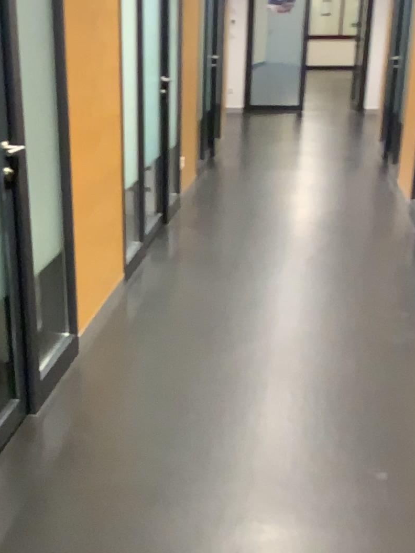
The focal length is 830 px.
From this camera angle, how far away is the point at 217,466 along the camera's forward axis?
2.79 meters

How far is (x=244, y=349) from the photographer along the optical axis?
3.81m

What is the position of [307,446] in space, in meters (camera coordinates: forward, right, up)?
(2.93, 0.36, -0.61)

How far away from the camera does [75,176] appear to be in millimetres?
3539

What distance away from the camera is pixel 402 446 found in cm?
294

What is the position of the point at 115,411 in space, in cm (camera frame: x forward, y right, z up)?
(315, -36, -52)

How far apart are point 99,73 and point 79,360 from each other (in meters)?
1.24

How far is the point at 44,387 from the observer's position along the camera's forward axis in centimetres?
333

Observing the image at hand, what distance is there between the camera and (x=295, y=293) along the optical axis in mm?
4606

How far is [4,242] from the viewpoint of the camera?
285 centimetres

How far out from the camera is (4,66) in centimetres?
269

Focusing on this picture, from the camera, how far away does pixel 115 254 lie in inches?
162

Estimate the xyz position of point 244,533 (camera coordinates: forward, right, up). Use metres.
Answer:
(2.43, 0.11, -0.77)
